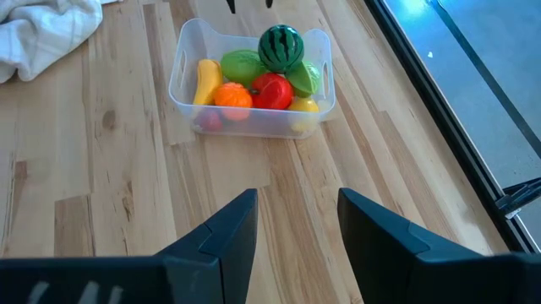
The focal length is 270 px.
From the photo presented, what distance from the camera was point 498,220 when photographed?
0.368 meters

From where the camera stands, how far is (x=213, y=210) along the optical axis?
34.1 cm

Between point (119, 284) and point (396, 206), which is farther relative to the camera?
point (396, 206)

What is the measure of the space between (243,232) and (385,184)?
0.346 metres

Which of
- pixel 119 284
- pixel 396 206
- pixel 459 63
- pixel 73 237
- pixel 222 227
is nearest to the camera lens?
pixel 119 284

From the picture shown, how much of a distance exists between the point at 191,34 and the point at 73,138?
212 millimetres

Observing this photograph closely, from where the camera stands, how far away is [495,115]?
1.542 metres

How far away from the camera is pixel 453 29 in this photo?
1.814 meters

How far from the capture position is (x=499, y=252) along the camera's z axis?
358 mm

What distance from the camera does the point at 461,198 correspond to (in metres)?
0.386

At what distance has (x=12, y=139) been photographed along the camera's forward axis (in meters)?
0.352

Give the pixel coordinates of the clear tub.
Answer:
(254, 125)

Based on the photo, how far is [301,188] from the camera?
36.5cm

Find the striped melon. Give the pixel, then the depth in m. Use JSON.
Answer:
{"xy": [280, 46], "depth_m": 0.353}

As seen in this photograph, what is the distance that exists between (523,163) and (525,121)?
0.327 metres

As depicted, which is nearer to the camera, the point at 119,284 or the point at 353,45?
the point at 119,284

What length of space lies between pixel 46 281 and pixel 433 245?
71mm

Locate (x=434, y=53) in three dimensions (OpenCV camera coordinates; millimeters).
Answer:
(984, -618, 1670)

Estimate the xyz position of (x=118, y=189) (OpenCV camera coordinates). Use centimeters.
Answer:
(-19.4, 4.5, 34.0)
